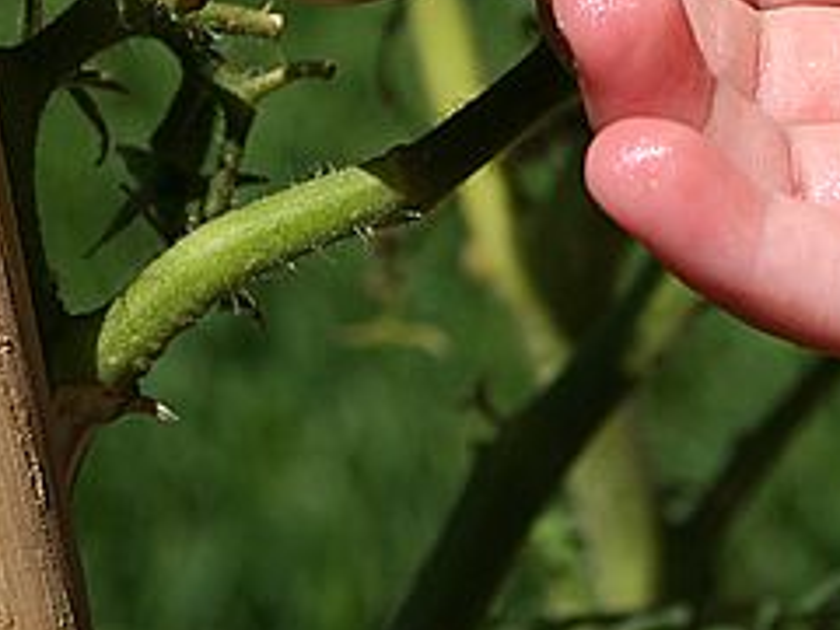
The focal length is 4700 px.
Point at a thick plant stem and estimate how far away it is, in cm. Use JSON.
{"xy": [302, 225], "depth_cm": 40.8}
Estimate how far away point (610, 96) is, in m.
0.401
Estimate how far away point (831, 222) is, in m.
0.413
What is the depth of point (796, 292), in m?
0.406
